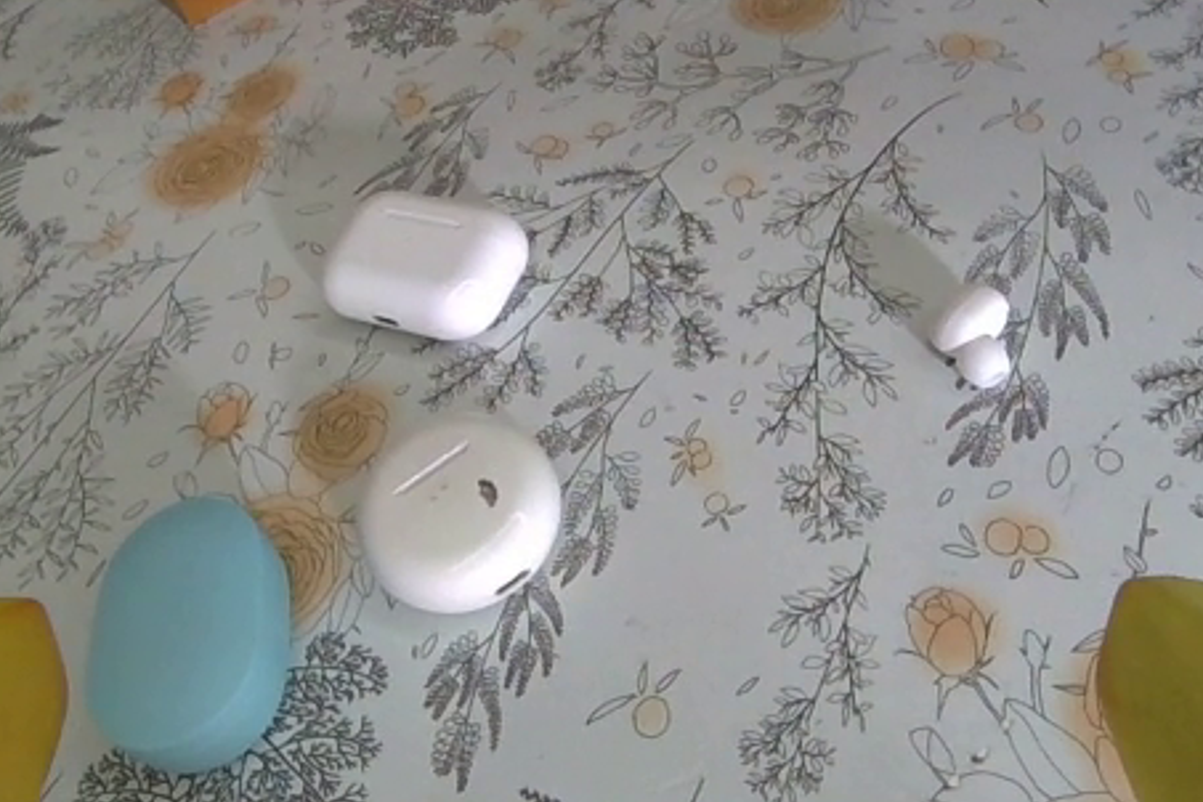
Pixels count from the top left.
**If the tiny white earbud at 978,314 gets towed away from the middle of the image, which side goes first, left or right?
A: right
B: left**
A

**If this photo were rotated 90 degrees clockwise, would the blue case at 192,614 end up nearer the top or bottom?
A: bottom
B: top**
B

